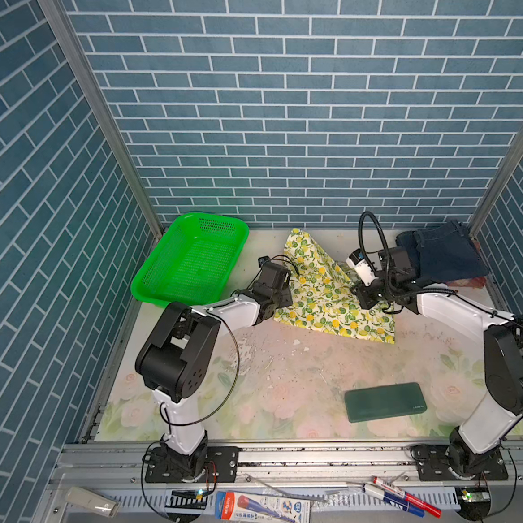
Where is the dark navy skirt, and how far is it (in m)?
(449, 252), 1.094 m
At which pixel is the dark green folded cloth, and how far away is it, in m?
(405, 398), 0.841 m
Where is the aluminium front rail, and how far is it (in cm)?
(80, 477), 75.6 cm
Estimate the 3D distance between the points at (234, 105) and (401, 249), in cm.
60.7
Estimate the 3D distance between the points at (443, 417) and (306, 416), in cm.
34.2
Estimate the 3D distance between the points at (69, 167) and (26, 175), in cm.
13.6
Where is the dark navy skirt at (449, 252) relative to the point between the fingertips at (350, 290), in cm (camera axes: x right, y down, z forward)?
35.0, -11.2, 15.8
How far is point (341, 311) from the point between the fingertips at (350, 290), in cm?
9.5
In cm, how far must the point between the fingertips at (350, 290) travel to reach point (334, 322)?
11.8
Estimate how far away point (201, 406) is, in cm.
84.2
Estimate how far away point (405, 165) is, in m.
1.07
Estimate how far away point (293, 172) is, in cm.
109.1
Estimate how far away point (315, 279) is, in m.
1.08
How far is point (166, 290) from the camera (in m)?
1.08
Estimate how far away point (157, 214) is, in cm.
122.6
